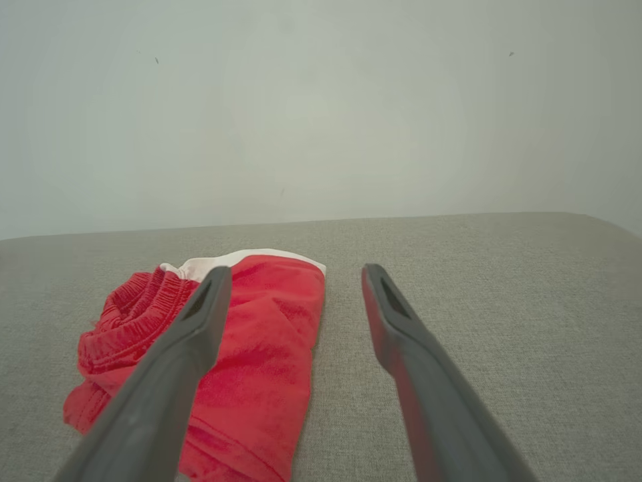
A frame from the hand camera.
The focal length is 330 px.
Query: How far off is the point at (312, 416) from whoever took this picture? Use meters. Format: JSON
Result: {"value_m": 0.195}
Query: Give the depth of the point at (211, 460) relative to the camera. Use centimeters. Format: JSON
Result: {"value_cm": 15.7}
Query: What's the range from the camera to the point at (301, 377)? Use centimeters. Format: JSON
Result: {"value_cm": 19.4}
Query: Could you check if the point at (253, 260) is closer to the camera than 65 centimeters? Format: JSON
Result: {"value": true}
